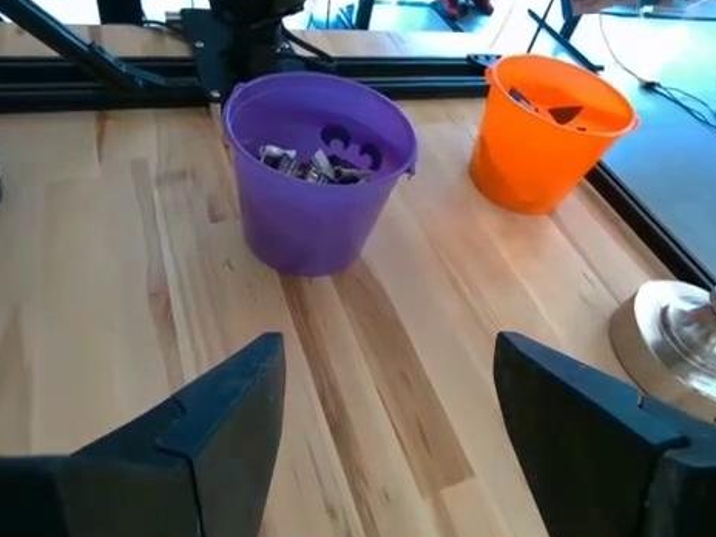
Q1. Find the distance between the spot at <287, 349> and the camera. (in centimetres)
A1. About 38.2 cm from the camera.

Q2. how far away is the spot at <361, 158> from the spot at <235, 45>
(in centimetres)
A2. About 20.9 cm.

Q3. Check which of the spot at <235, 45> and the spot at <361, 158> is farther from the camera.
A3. The spot at <235, 45> lies farther out.

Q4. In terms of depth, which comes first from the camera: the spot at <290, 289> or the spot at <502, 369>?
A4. I'd say the spot at <502, 369>.

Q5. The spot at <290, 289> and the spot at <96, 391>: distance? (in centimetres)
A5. I get 16.1 cm.

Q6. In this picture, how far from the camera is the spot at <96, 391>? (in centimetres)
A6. About 33.2 cm.

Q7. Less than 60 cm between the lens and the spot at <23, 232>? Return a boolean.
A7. True

